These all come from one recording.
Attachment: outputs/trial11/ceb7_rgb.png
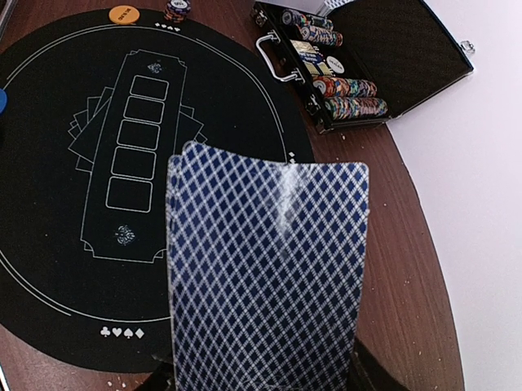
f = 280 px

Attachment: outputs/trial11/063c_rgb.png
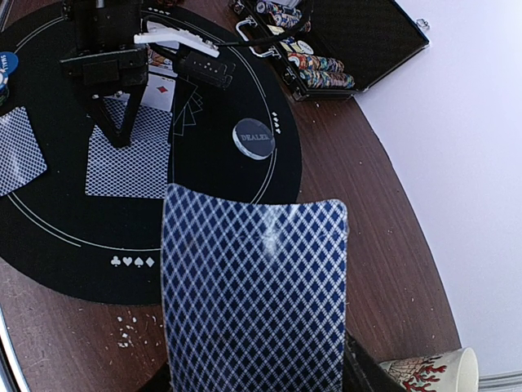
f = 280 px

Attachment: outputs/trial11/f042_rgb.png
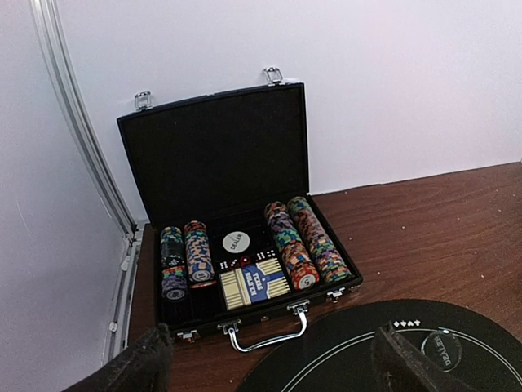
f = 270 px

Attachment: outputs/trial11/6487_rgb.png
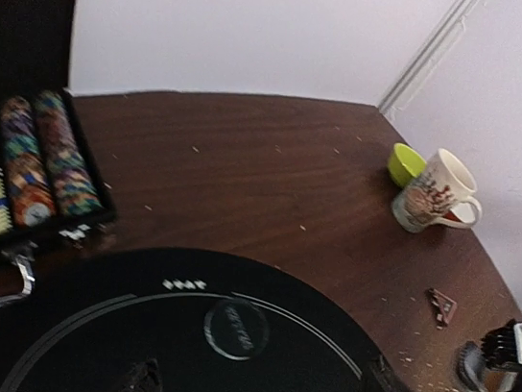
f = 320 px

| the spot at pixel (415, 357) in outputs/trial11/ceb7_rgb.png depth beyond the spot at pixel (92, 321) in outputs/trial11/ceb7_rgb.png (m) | 0.18 |
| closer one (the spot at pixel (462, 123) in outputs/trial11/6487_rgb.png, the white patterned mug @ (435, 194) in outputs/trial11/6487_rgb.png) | white patterned mug @ (435, 194) in outputs/trial11/6487_rgb.png |
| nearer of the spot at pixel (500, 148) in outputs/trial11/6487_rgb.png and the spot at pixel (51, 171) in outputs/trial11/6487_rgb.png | spot at pixel (51, 171) in outputs/trial11/6487_rgb.png |
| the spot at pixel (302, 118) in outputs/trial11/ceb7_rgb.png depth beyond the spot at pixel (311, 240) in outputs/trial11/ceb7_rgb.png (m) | 0.35 |
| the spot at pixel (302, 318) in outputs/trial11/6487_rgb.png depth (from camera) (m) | 0.33 |
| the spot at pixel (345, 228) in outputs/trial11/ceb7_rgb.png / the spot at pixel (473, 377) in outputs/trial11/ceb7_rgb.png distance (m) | 0.71 |
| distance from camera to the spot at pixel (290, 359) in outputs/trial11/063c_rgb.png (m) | 0.07 |
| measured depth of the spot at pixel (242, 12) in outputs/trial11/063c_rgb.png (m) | 0.49 |
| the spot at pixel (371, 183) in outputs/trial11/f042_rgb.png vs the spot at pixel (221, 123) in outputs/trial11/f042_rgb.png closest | spot at pixel (221, 123) in outputs/trial11/f042_rgb.png |
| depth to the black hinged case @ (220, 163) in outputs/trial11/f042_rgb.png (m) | 0.44 |
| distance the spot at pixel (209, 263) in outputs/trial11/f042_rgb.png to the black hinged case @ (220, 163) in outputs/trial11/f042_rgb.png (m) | 0.16 |
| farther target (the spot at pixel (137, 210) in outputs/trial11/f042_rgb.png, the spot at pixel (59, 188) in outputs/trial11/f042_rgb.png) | spot at pixel (137, 210) in outputs/trial11/f042_rgb.png |
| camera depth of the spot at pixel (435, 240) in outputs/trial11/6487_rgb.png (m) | 0.56 |
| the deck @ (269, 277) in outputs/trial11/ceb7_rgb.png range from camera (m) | 0.07 |
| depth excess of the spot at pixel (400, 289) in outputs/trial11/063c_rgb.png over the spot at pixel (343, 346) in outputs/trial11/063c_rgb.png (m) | 0.35 |
